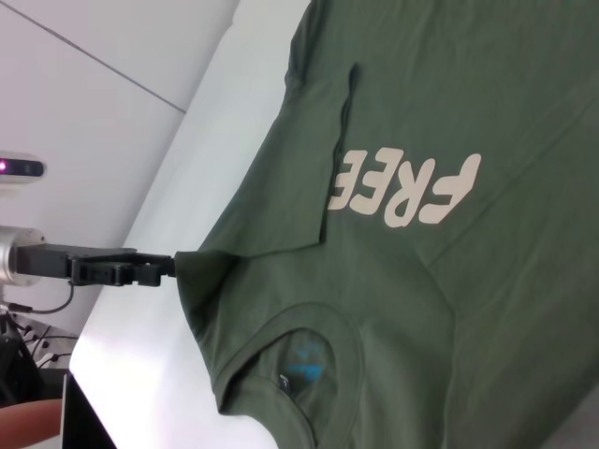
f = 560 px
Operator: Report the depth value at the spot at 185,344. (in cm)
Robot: 57.2 cm
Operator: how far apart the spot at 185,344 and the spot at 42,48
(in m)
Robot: 0.560 m
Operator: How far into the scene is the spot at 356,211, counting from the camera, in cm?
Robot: 43.9 cm
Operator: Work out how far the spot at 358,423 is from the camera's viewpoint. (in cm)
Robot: 33.6 cm
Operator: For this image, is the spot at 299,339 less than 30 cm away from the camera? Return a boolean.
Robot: false
